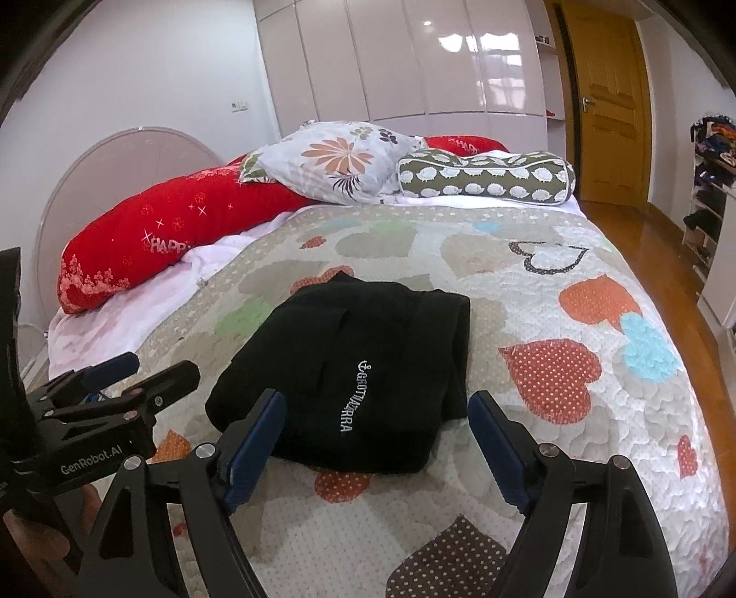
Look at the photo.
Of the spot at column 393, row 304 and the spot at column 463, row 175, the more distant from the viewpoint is the spot at column 463, row 175.
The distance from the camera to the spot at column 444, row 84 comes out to 141.9cm.
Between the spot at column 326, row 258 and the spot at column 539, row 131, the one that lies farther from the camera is the spot at column 539, row 131.
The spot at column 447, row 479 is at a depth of 16.1cm.
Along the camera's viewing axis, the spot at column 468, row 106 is 147.3cm out.
